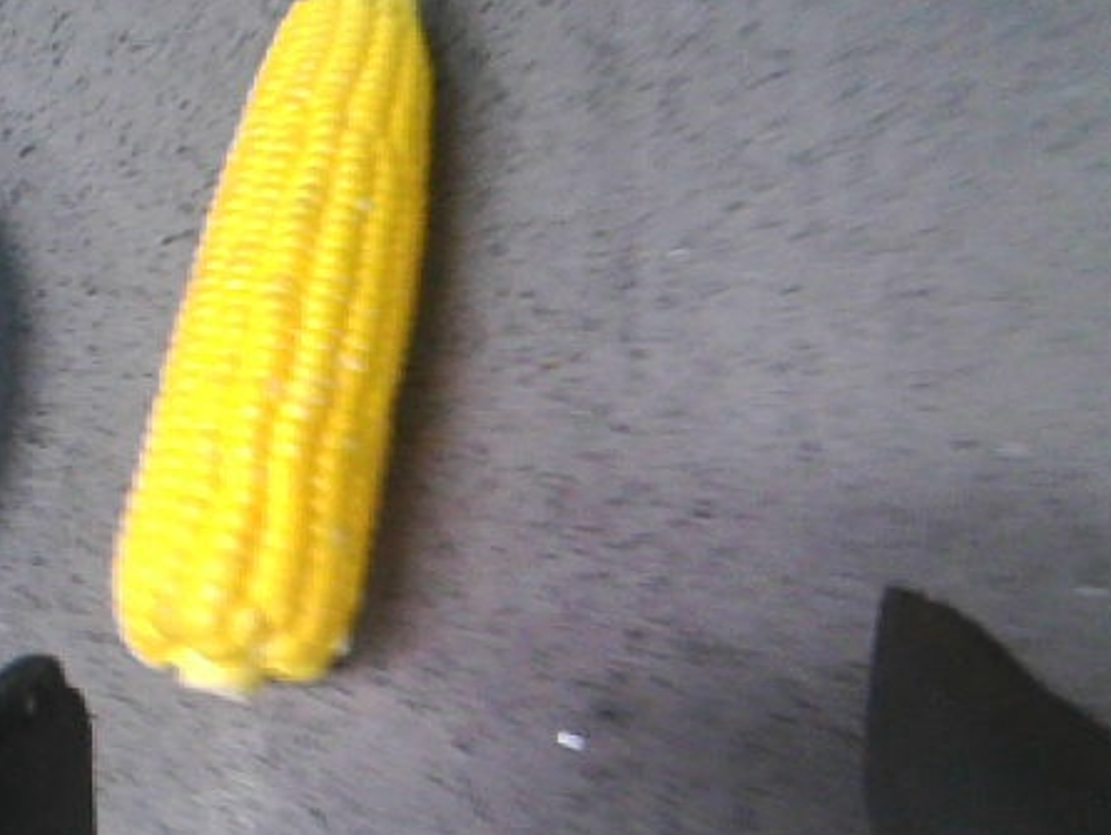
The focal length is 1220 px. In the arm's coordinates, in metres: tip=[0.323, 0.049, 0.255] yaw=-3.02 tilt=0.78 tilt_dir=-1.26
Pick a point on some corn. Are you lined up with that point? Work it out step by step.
Corn: at (257, 484)
Where the gripper would land if it went straight down: (627, 832)
Gap right in the picture: about -0.059 m
Gap up in the picture: about 0.060 m
Picture right, in the arm's axes = (cos(yaw), sin(yaw)) = (cos(-3.02), sin(-3.02)) = (-0.993, -0.121)
Picture up, in the arm's axes = (-sin(yaw), cos(yaw)) = (0.121, -0.993)
Move = gap right * picture right + gap up * picture up = -0.059 * (-0.993, -0.121) + 0.060 * (0.121, -0.993) = (0.066, -0.052) m
Target = tip + move = (0.323, 0.049) + (0.066, -0.052) = (0.389, -0.003) m
Length of the move = sqrt(0.066^2 + (-0.052)^2) = 0.084 m
Lined up (within 0.02 m)? 0.084 >= 0.02, so no
